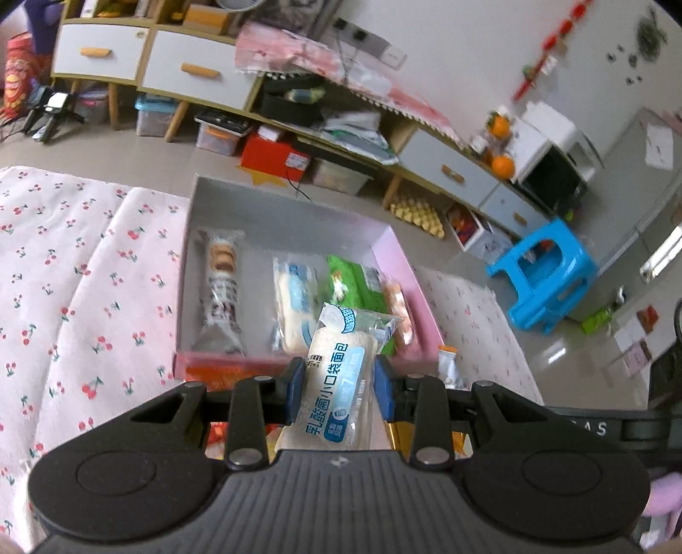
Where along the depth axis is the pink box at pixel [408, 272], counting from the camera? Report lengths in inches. 14.3
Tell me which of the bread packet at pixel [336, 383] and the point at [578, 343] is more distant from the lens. point at [578, 343]
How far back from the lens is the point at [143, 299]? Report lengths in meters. 0.223
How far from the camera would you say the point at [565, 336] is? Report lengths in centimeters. 154.4
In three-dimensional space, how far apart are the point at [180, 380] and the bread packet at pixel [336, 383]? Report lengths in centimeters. 13.2
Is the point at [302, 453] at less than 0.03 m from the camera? No
